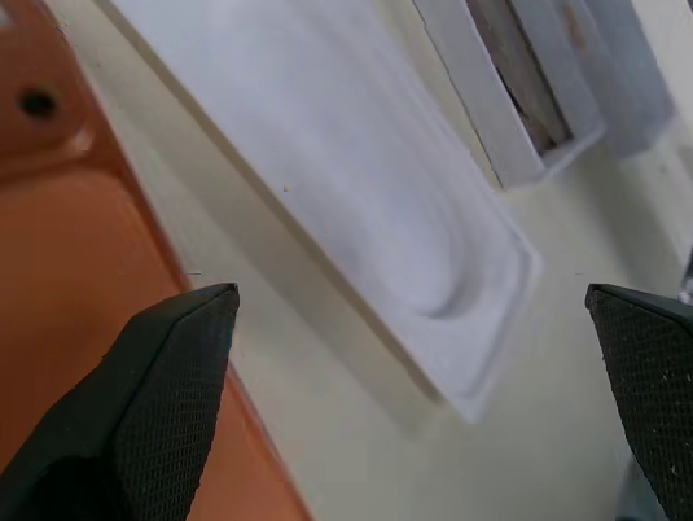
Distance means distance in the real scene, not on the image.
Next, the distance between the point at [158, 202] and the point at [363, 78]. 100 mm
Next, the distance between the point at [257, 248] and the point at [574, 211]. 207 mm
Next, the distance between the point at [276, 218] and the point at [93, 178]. 52 mm
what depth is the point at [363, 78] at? 196 mm
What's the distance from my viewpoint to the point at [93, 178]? 118 mm
